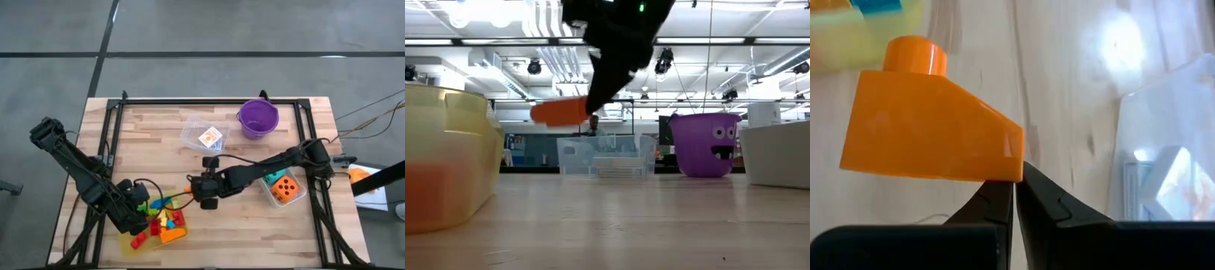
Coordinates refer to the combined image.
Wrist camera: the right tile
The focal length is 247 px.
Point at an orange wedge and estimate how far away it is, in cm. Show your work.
Position in the image: (930, 124)
Opposite edges: (853, 102), (999, 112)
Size in the image = √((999 - 853)² + (112 - 102)²) = 146 px
Actual size ≈ 5.4 cm
Distance = focal length × actual size / size in the image = 247 × 5.4 / 146 = 9.1 cm
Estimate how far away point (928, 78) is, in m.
0.09
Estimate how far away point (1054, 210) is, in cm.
6.4
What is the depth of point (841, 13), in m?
0.15
